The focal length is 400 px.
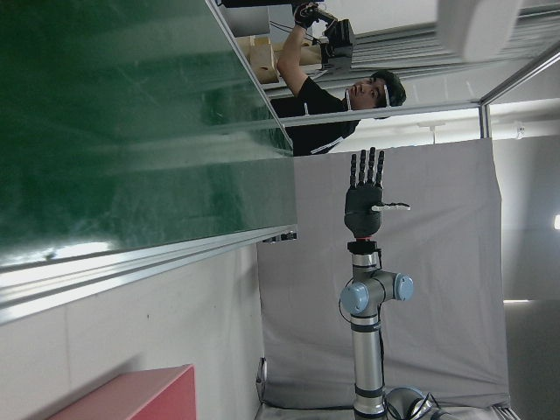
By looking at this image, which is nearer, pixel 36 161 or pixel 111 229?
pixel 36 161

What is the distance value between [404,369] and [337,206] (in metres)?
0.70

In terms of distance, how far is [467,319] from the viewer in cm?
157.0

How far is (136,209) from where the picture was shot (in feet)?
0.80

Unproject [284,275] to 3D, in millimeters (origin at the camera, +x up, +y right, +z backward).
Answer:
(-269, 14, -1664)

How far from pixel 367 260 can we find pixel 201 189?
93.9 cm

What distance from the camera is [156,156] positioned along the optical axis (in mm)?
277

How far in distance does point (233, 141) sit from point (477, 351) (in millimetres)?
1477

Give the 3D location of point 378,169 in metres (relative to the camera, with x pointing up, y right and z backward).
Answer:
(0.126, 0.302, -1.257)

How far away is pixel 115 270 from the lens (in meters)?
0.21

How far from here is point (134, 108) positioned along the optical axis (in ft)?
0.81

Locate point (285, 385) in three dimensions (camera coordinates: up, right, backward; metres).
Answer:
(-0.713, 0.017, -1.638)

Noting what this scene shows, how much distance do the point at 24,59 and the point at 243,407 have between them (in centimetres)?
132.5

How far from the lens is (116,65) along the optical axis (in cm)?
23.1

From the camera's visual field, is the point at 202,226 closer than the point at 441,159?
Yes

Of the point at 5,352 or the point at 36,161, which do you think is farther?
the point at 5,352

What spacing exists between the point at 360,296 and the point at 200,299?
43.4cm

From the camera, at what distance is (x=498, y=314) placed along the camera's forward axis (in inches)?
61.25

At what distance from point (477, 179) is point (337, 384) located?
980mm

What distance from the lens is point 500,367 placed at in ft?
5.12

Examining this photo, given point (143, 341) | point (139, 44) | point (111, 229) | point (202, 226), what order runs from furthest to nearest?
point (143, 341), point (202, 226), point (139, 44), point (111, 229)

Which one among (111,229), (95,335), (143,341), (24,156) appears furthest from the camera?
(143,341)

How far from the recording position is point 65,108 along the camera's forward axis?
0.18 meters
